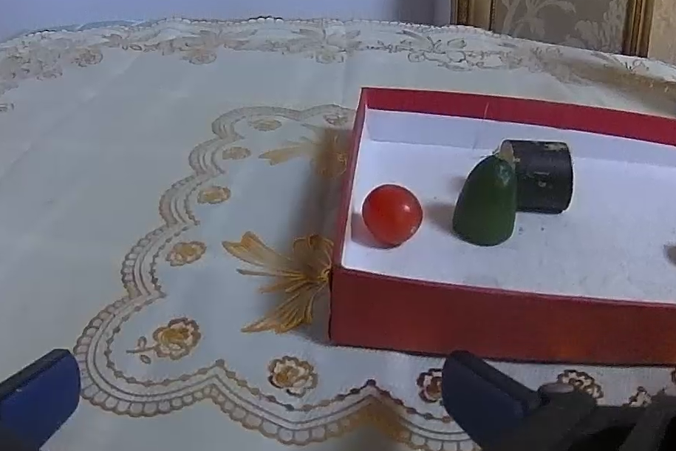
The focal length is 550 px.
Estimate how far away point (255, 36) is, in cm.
58.4
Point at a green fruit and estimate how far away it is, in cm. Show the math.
Pixel: (487, 205)
Opposite edges: (480, 245), (493, 155)
Size in pixels = sqrt((493 - 480)^2 + (245 - 155)^2) = 91 px
Physical size ≈ 4.1 cm
Depth = focal length * physical size / size in pixels = 550 * 4.1 / 91 = 24.8 cm
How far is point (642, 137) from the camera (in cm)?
29.5
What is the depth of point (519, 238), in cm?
24.1
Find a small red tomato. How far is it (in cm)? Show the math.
Pixel: (393, 215)
Opposite edges: (374, 189), (410, 237)
Size in pixels = sqrt((410 - 374)^2 + (237 - 189)^2) = 60 px
Physical size ≈ 2.6 cm
Depth = focal length * physical size / size in pixels = 550 * 2.6 / 60 = 23.8 cm
